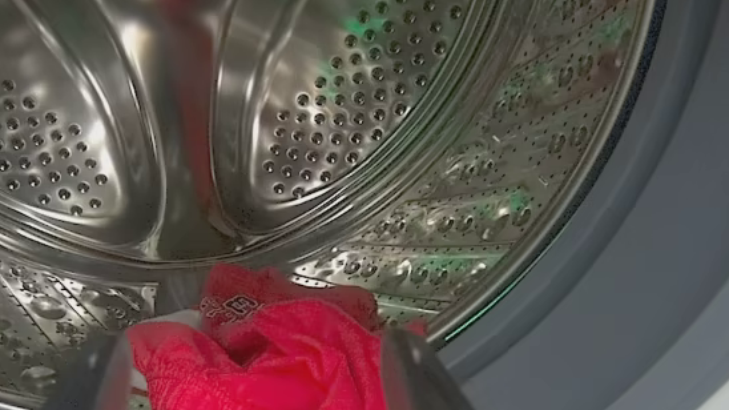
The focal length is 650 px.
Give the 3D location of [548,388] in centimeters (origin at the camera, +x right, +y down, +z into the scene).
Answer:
(5.4, 5.5, 20.3)

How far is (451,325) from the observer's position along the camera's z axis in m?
0.251

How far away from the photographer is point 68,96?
43.3cm

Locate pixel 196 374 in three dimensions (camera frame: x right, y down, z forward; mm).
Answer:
(-61, 62, 227)

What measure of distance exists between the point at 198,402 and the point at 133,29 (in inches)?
11.86

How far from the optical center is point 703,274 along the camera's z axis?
17.8 cm

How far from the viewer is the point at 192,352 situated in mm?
238

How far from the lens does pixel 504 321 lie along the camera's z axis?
0.228m

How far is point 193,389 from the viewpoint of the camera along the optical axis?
0.224 metres

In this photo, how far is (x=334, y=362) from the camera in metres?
0.226

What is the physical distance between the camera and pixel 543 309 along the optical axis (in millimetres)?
220

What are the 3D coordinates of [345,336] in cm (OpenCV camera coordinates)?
(-0.7, 4.8, 23.7)

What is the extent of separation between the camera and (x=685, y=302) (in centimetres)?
18.0

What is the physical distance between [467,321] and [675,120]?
98 millimetres
